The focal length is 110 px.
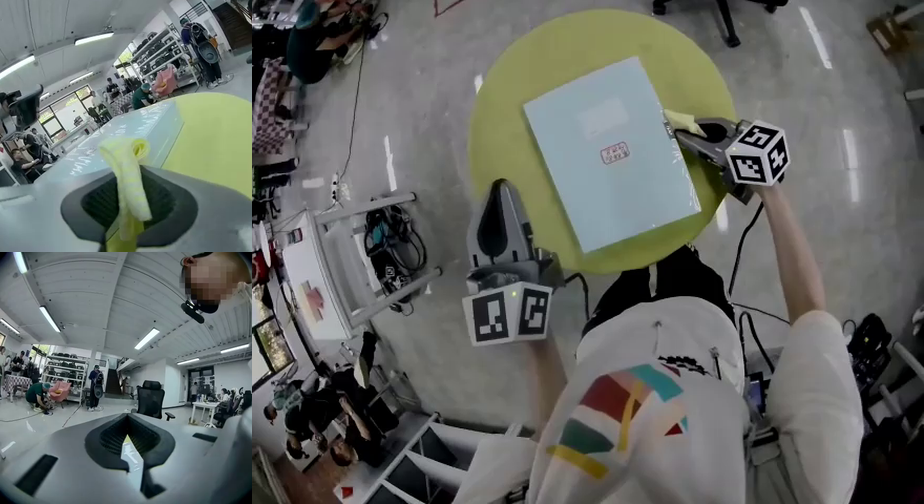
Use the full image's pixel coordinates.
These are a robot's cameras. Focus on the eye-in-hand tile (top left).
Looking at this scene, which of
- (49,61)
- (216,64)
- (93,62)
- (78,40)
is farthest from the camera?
(93,62)

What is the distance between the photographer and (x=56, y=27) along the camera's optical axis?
1.496 meters

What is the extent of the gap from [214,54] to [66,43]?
336.7 cm

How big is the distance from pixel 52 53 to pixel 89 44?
120.1 centimetres

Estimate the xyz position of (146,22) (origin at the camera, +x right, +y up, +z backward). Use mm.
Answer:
(668, 3386, -2554)

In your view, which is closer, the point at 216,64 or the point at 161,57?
the point at 216,64

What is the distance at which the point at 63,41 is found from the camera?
77.79 inches

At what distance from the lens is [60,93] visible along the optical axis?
15.436ft

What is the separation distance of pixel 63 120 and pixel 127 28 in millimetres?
4839

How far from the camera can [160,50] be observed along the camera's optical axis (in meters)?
2.592

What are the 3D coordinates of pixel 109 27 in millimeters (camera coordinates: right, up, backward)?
(-446, 2404, -2000)

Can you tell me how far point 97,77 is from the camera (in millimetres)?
5160

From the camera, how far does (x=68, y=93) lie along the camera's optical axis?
15.821 feet

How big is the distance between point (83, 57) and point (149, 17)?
266.4cm

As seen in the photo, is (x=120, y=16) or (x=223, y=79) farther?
(x=120, y=16)

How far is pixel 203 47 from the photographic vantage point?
146.3cm

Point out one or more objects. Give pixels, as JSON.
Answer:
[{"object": "table", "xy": [233, 147]}, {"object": "cloth", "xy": [127, 172]}]

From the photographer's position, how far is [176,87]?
2.720 meters
